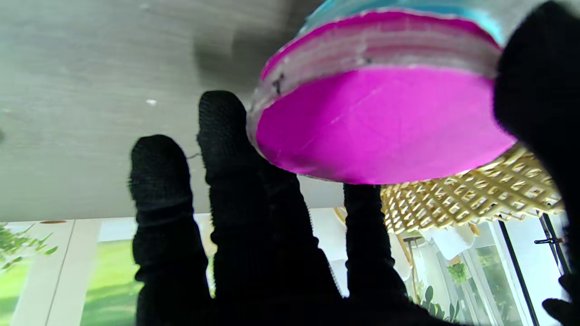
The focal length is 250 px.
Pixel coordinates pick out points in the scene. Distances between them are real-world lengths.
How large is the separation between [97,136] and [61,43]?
8.6cm

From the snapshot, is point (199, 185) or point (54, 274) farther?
point (54, 274)

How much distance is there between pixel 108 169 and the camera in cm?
21.7

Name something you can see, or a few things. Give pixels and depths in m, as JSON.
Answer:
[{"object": "magenta dish", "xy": [380, 117], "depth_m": 0.073}]

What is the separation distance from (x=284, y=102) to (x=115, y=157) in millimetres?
188

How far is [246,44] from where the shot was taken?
3.93 inches

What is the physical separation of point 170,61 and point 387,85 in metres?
0.090

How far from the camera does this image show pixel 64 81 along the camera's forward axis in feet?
0.355

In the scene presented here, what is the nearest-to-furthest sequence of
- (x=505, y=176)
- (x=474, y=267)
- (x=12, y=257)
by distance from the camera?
(x=505, y=176), (x=12, y=257), (x=474, y=267)

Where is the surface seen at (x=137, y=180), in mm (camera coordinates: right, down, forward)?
(-54, 7, 84)

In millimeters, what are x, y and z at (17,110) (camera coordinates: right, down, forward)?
(-141, -26, 123)

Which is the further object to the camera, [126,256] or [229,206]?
[126,256]

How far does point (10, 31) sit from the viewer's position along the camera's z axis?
0.270 feet

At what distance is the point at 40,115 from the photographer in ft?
0.425

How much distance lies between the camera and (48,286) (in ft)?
1.307

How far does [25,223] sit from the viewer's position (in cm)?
42.7

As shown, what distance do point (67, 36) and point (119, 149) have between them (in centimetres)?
11.1

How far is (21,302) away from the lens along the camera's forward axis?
378 millimetres
